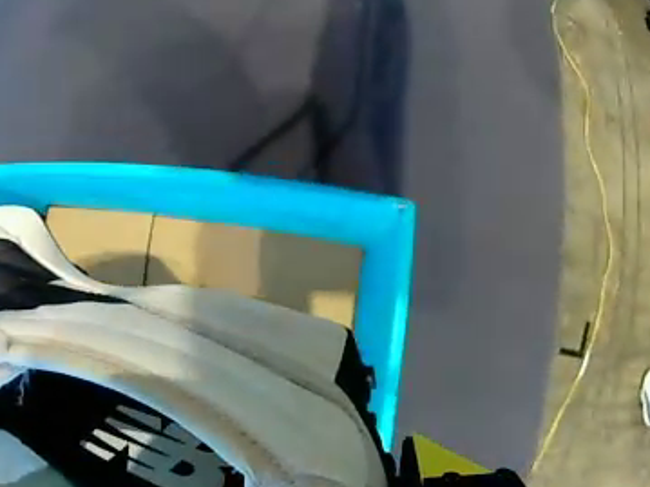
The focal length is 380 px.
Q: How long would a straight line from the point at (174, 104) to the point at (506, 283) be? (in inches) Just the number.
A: 16
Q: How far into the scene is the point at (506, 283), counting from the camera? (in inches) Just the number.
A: 15
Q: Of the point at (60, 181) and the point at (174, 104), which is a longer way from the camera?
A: point at (174, 104)
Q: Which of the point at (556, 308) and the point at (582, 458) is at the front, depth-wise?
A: point at (556, 308)
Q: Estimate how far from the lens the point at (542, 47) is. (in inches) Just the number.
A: 17
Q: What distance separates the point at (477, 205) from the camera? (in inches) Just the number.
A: 15
